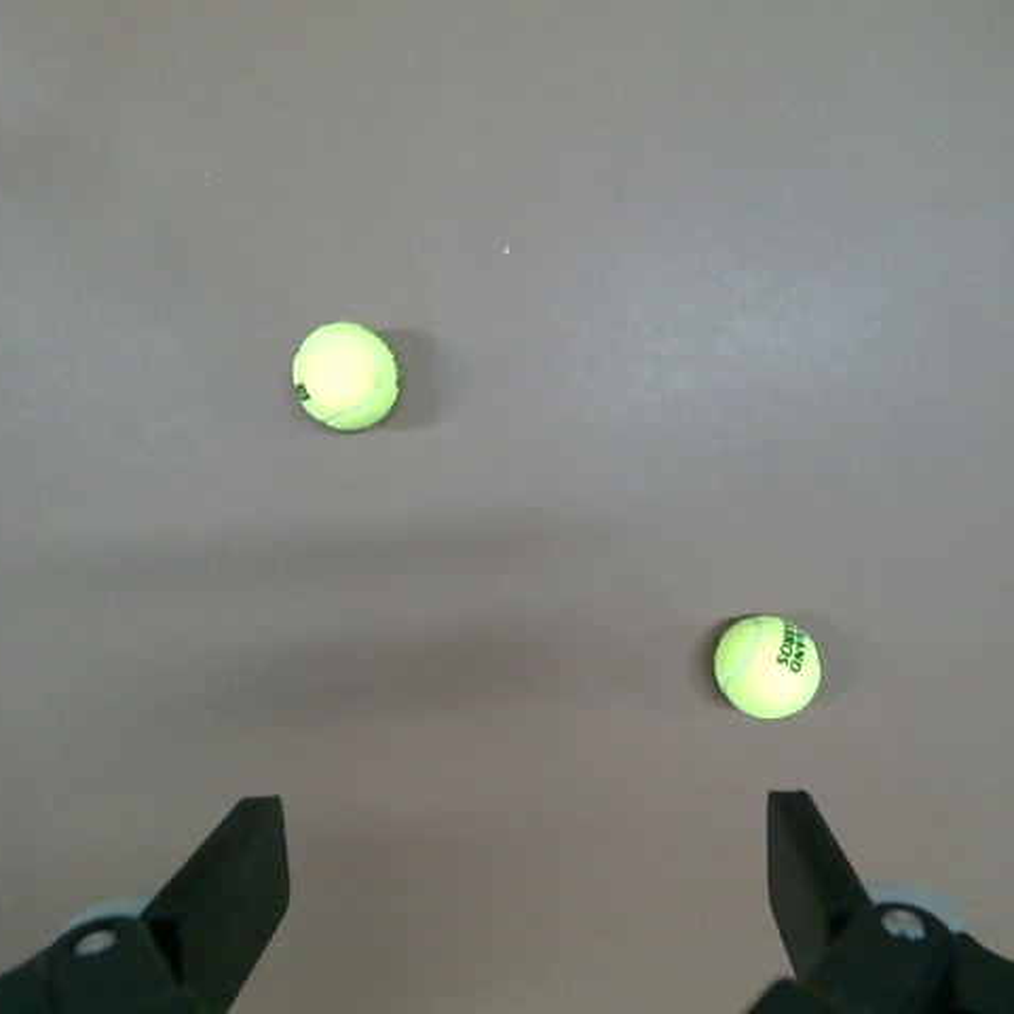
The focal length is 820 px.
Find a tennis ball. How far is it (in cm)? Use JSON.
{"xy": [345, 368], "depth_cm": 50.9}
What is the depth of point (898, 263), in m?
0.54
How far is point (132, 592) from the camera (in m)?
0.58
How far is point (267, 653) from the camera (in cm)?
58.1
